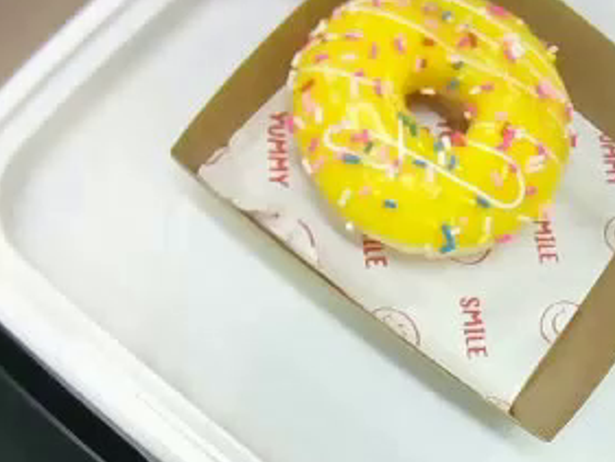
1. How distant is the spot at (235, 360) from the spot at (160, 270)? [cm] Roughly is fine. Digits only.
4
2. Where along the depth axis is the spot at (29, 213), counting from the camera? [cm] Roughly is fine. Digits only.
26
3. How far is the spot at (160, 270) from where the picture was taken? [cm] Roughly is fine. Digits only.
25
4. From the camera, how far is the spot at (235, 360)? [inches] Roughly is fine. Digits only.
9
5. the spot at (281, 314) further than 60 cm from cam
no
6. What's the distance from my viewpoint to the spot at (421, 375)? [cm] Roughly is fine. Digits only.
23
